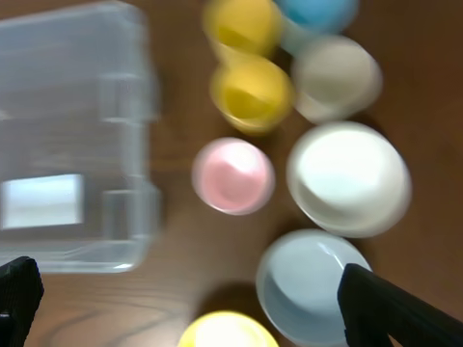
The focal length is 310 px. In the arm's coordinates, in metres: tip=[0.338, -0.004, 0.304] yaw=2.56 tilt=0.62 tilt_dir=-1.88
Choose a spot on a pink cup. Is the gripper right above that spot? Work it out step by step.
Pink cup: at (231, 168)
Where the gripper would land: (232, 239)
Error right in the picture ≈ 0.001 m
Error up in the picture ≈ 0.091 m
Picture right, in the arm's axes = (cos(yaw), sin(yaw)) = (cos(2.56), sin(2.56)) = (-0.836, 0.549)
Picture up, in the arm's axes = (-sin(yaw), cos(yaw)) = (-0.549, -0.836)
Move = error right × picture right + error up × picture up = 0.001 × (-0.836, 0.549) + 0.091 × (-0.549, -0.836) = (-0.051, -0.076) m
New position = tip + move = (0.338, -0.004) + (-0.051, -0.076) = (0.287, -0.080) m
Distance to move = √((-0.051)² + (-0.076)²) = 0.092 m
Lined up (within 0.02 m)? 0.092 ≥ 0.02, so no
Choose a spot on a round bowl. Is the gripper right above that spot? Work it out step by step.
Round bowl: at (347, 173)
Where the gripper would land: (232, 239)
Error right in the picture ≈ 0.141 m
Error up in the picture ≈ 0.080 m
Picture right, in the arm's axes = (cos(yaw), sin(yaw)) = (cos(2.56), sin(2.56)) = (-0.836, 0.549)
Picture up, in the arm's axes = (-sin(yaw), cos(yaw)) = (-0.549, -0.836)
Move = error right × picture right + error up × picture up = 0.141 × (-0.836, 0.549) + 0.080 × (-0.549, -0.836) = (-0.162, 0.011) m
New position = tip + move = (0.338, -0.004) + (-0.162, 0.011) = (0.176, 0.007) m
Distance to move = √((-0.162)² + 0.011²) = 0.162 m
Lined up (within 0.02 m)? 0.162 ≥ 0.02, so no
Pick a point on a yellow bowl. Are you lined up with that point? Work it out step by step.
Yellow bowl: at (225, 328)
Where the gripper would land: (232, 239)
Error right in the picture ≈ -0.011 m
Error up in the picture ≈ -0.108 m
Picture right, in the arm's axes = (cos(yaw), sin(yaw)) = (cos(2.56), sin(2.56)) = (-0.836, 0.549)
Picture up, in the arm's axes = (-sin(yaw), cos(yaw)) = (-0.549, -0.836)
Move = error right × picture right + error up × picture up = -0.011 × (-0.836, 0.549) + (-0.108) × (-0.549, -0.836) = (0.068, 0.084) m
New position = tip + move = (0.338, -0.004) + (0.068, 0.084) = (0.406, 0.080) m
Distance to move = √(0.068² + 0.084²) = 0.108 m
Lined up (within 0.02 m)? 0.108 ≥ 0.02, so no
